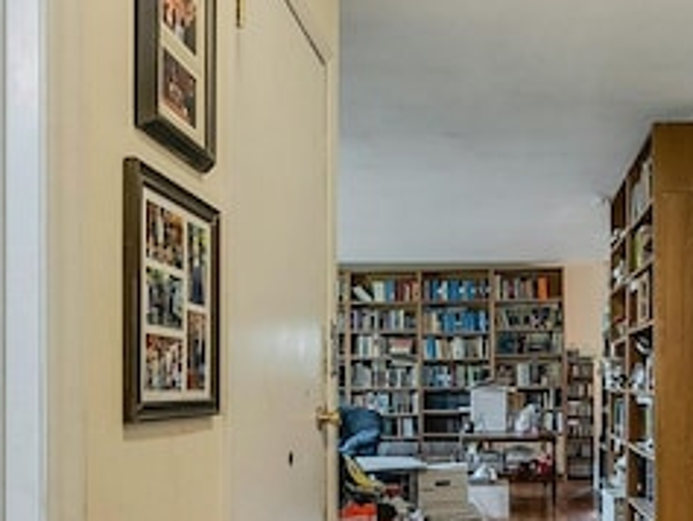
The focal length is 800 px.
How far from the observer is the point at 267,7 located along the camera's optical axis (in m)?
1.89

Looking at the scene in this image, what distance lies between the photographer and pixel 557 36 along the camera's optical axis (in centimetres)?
305

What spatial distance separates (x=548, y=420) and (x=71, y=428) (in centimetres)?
776

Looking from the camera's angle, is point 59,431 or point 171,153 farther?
point 171,153

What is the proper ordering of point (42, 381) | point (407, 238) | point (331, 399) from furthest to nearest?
1. point (407, 238)
2. point (331, 399)
3. point (42, 381)

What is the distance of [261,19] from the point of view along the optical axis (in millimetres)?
1845

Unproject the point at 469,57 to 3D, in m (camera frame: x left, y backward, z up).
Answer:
(-0.51, -3.29, 0.78)

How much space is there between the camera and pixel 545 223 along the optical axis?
6.48 m

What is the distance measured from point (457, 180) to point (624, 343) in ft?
4.86

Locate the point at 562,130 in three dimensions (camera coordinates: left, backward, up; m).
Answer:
(-1.13, -4.15, 0.65)

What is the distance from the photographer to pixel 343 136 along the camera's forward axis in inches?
174

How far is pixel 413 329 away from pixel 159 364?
25.0ft

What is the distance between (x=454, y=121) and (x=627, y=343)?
5.57 feet

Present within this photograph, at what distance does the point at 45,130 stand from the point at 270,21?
39.7 inches

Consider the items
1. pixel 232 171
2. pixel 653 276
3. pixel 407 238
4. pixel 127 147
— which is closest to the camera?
pixel 127 147

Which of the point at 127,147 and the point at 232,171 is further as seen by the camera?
the point at 232,171

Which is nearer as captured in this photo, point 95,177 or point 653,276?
point 95,177

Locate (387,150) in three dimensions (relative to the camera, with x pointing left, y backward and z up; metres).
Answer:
(-0.26, -4.63, 0.58)

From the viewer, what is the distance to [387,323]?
884 centimetres

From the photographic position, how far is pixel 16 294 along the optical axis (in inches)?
37.7

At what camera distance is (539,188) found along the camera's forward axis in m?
5.37

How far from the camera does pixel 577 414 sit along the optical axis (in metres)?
8.27

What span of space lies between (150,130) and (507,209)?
4.98 metres
